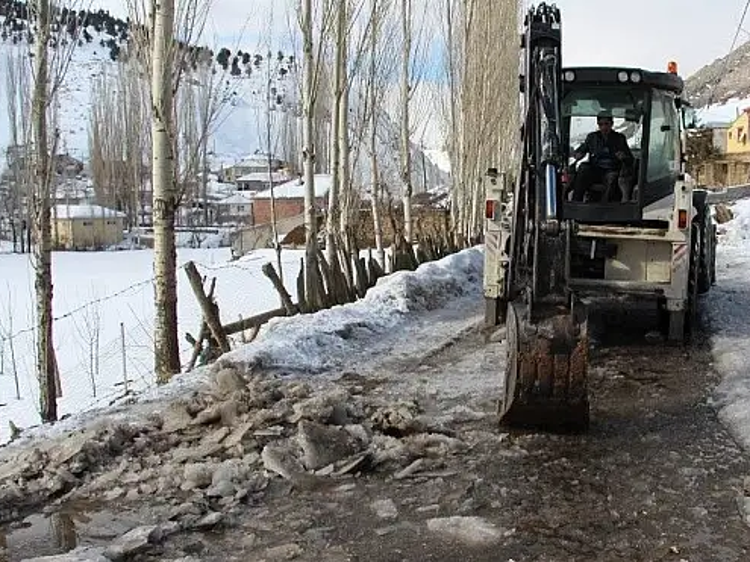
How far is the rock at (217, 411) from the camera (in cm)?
628.9
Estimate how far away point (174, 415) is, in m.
6.246
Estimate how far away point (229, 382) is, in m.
6.922
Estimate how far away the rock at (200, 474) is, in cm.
529.7
